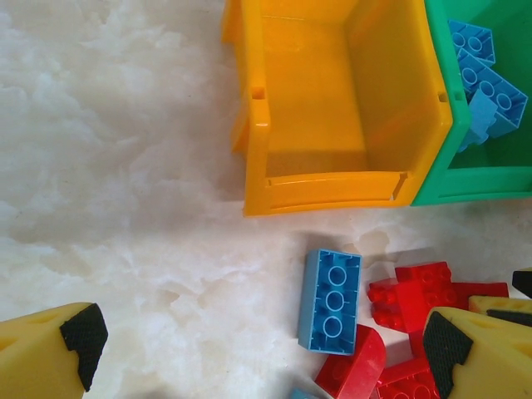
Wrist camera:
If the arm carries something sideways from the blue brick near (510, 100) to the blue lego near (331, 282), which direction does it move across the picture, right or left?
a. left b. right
a
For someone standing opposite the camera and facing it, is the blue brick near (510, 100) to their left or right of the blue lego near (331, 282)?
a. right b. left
b
